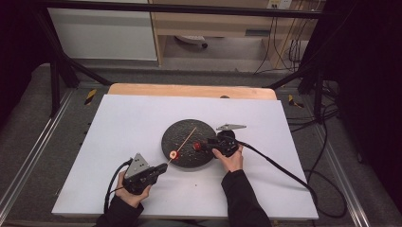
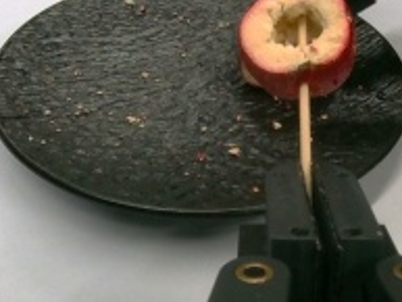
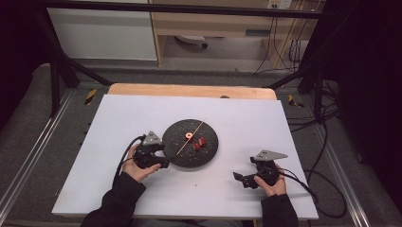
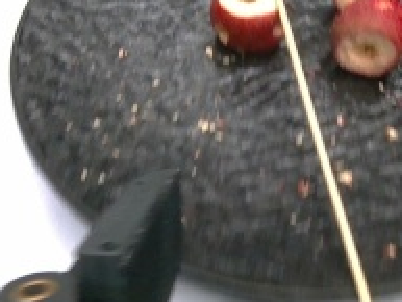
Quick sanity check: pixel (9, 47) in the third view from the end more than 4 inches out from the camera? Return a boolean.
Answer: true
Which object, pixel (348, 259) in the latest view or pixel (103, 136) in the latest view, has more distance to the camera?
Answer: Pixel (103, 136) in the latest view is the more distant one.
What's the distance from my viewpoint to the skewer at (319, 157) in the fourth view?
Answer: Roughly 6.2 inches from the viewpoint.
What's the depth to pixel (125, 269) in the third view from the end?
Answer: 6.9 inches or so.
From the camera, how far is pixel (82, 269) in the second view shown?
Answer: Its depth is about 6.9 inches.
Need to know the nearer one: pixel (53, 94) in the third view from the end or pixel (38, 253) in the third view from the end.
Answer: That's pixel (38, 253) in the third view from the end.
